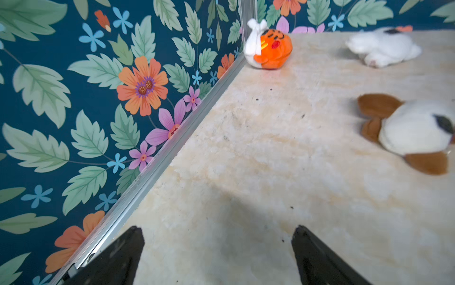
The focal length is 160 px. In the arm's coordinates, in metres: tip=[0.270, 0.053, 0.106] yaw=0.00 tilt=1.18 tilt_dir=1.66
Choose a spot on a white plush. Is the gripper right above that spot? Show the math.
White plush: pixel (381, 49)
Going straight down, the gripper lands at: (241, 256)
Offset right in the image ≈ 0.256 m
Offset up in the image ≈ 0.253 m
Image right, in the arm's axes = (cos(yaw), sin(yaw)) = (cos(0.00), sin(0.00)) = (1.000, 0.000)
Image up, in the arm's axes = (-sin(yaw), cos(yaw)) = (0.000, 1.000)
Move = offset right × image right + offset up × image up = 0.256 × (1.000, 0.000) + 0.253 × (0.000, 1.000) = (0.256, 0.253) m
Goal = tip + move = (0.270, 0.053) + (0.256, 0.253) = (0.526, 0.306) m
Length of the move = √(0.256² + 0.253²) = 0.360 m
Lined up (within 0.02 m)? 0.360 ≥ 0.02, so no
